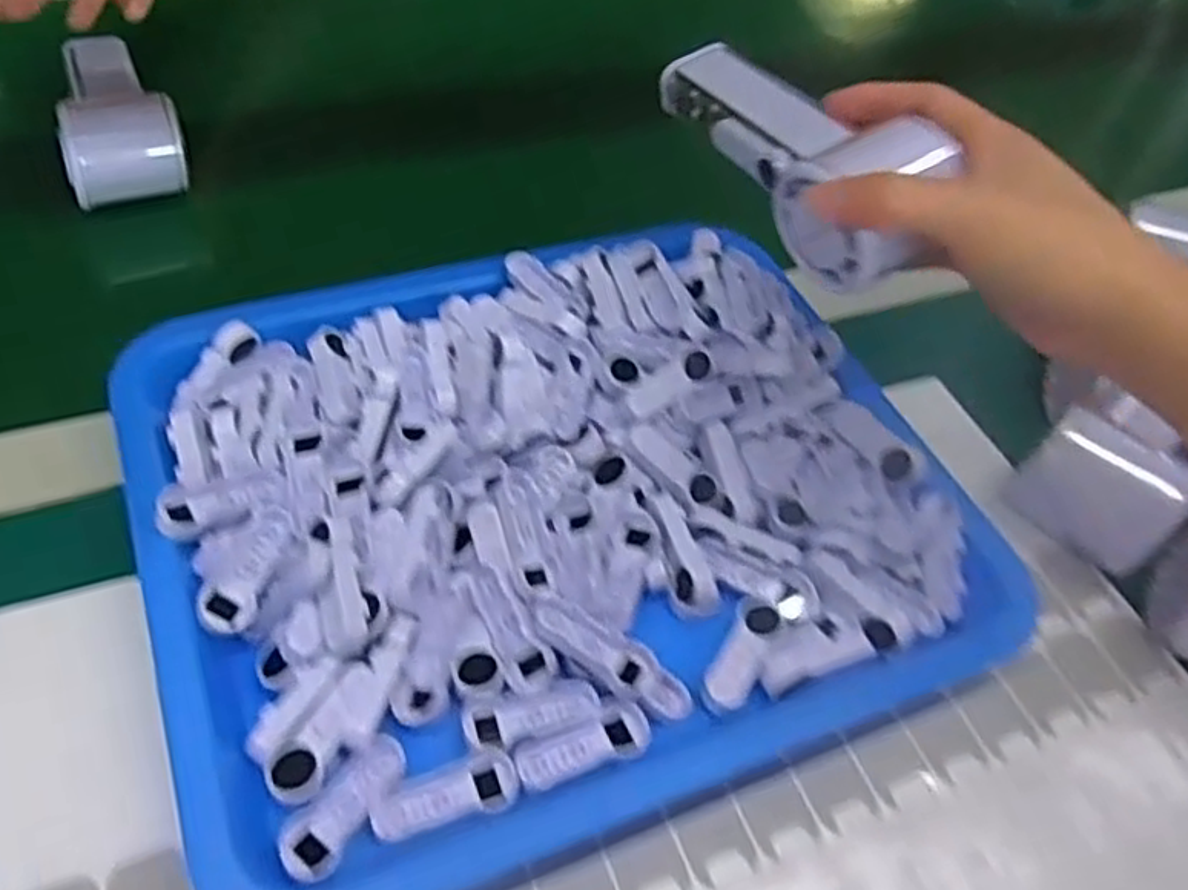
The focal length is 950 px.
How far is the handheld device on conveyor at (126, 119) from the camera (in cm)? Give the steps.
Endpoints: (112, 34), (112, 205)
Real size: about 10.0 cm
Apparent size = 205 - 34 = 171 px
Depth = focal length * real size / apparent size = 950 * 10.0 / 171 = 55.6 cm
